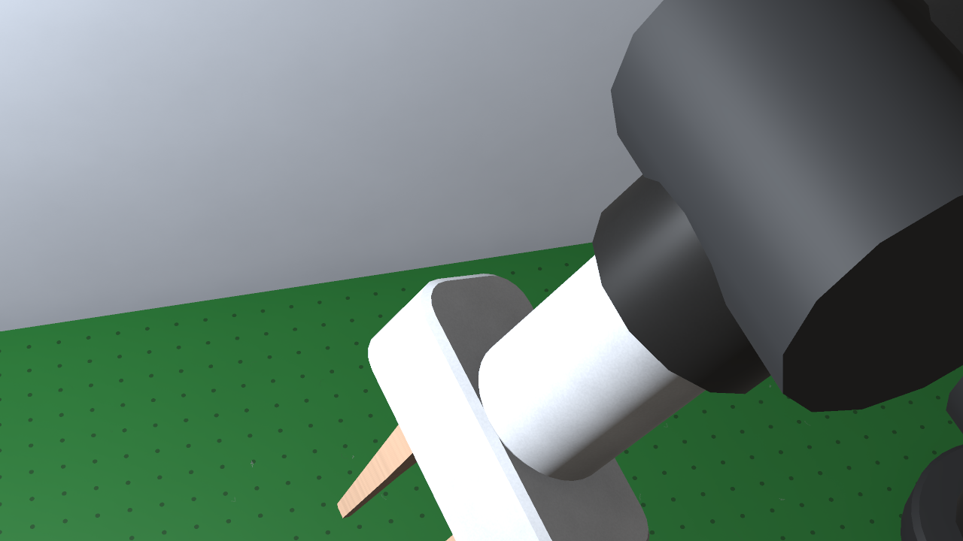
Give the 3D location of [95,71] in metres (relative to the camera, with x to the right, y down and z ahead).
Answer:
(-0.234, -0.121, 0.853)

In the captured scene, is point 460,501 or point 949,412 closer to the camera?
point 460,501

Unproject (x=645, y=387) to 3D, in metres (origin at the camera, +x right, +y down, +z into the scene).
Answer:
(0.053, 0.038, 0.455)

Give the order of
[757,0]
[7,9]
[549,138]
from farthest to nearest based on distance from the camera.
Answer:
[549,138] → [7,9] → [757,0]

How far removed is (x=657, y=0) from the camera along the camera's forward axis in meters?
0.906

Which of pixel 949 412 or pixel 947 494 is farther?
pixel 947 494

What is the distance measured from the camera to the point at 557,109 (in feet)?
3.169

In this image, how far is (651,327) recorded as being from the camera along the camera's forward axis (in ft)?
1.414

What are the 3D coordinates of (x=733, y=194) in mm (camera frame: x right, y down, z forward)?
(70, -21, 390)

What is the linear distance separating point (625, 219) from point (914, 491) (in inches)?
22.28

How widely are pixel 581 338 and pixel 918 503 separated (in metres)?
0.538

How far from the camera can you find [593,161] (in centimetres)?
101.6

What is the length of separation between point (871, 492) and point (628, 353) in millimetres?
570

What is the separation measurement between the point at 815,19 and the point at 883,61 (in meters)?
0.023

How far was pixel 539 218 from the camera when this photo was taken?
3.459 ft

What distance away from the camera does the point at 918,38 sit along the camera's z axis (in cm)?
38.8

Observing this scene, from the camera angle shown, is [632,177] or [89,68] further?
[632,177]

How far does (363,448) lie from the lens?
0.972m

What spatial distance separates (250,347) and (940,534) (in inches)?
19.28

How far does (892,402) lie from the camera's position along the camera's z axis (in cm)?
100.7

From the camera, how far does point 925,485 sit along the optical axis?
0.925 m

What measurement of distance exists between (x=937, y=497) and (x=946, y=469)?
0.023 metres

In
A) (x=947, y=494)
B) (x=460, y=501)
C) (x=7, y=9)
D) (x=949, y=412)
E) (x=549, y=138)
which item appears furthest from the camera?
(x=549, y=138)
